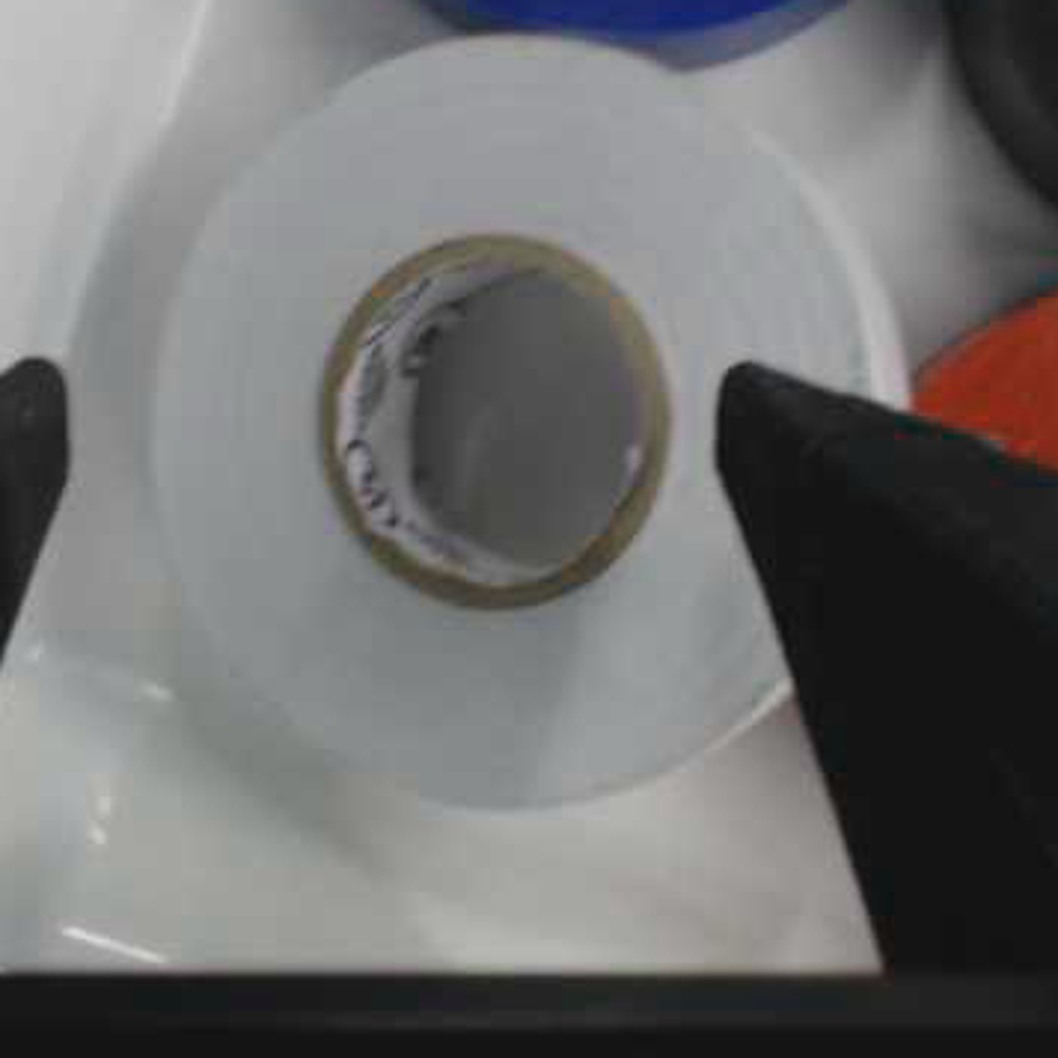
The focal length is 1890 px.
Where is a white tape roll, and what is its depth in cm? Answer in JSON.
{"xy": [468, 313], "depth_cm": 21.1}
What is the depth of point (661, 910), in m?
0.204
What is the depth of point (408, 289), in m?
0.190
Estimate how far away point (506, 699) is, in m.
0.180
